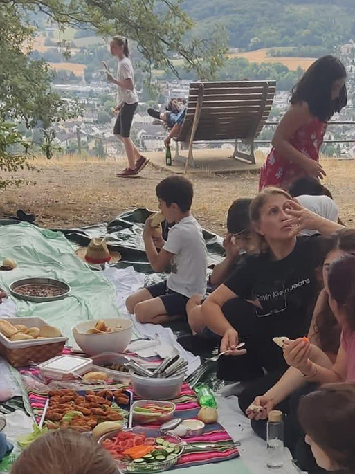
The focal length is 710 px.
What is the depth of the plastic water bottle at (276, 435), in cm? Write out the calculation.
Edges: (274, 410), (276, 468)
Actual size ~ 24.0 cm
Apparent size = sqrt((276 - 274)**2 + (468 - 410)**2) = 58 px
Depth = focal length * actual size / apparent size = 710 * 24.0 / 58 = 293.8 cm
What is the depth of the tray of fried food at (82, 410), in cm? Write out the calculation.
Edges: (45, 410), (129, 410)
Actual size ~ 37.6 cm
Apparent size = 129 - 45 = 84 px
Depth = focal length * actual size / apparent size = 710 * 37.6 / 84 = 317.8 cm
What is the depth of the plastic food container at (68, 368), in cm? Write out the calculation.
Edges: (37, 368), (92, 363)
Actual size ~ 27.0 cm
Apparent size = sqrt((92 - 37)**2 + (368 - 363)**2) = 55 px
Depth = focal length * actual size / apparent size = 710 * 27.0 / 55 = 348.5 cm
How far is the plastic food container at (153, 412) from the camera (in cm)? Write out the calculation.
Edges: (131, 411), (175, 410)
Actual size ~ 19.6 cm
Apparent size = sqrt((175 - 131)**2 + (411 - 410)**2) = 44 px
Depth = focal length * actual size / apparent size = 710 * 19.6 / 44 = 316.3 cm
